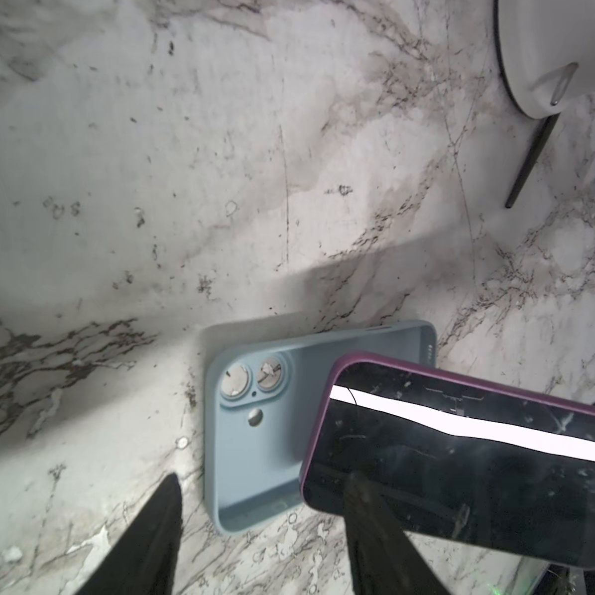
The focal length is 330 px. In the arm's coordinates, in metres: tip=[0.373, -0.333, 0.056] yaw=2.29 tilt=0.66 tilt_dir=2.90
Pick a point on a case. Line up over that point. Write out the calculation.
Case: at (261, 452)
Spot straight below the gripper: (191, 428)
Error right in the image ≈ 0.033 m
Error up in the image ≈ -0.020 m
Image right, in the arm's axes = (cos(yaw), sin(yaw)) = (cos(2.29), sin(2.29)) = (-0.659, 0.752)
Image up, in the arm's axes = (-sin(yaw), cos(yaw)) = (-0.752, -0.659)
Move = error right × image right + error up × image up = 0.033 × (-0.659, 0.752) + (-0.020) × (-0.752, -0.659) = (-0.007, 0.038) m
Target = tip + move = (0.373, -0.333) + (-0.007, 0.038) = (0.366, -0.295) m
Distance to move = √((-0.007)² + 0.038²) = 0.039 m
Lined up already (within 0.02 m)? 0.039 ≥ 0.02, so no
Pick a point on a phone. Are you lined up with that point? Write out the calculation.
Phone: at (467, 463)
Spot straight below the gripper: (191, 428)
Error right in the image ≈ 0.097 m
Error up in the image ≈ -0.017 m
Image right, in the arm's axes = (cos(yaw), sin(yaw)) = (cos(2.29), sin(2.29)) = (-0.659, 0.752)
Image up, in the arm's axes = (-sin(yaw), cos(yaw)) = (-0.752, -0.659)
Move = error right × image right + error up × image up = 0.097 × (-0.659, 0.752) + (-0.017) × (-0.752, -0.659) = (-0.051, 0.084) m
Target = tip + move = (0.373, -0.333) + (-0.051, 0.084) = (0.322, -0.249) m
Distance to move = √((-0.051)² + 0.084²) = 0.098 m
Lined up (within 0.02 m)? 0.098 ≥ 0.02, so no
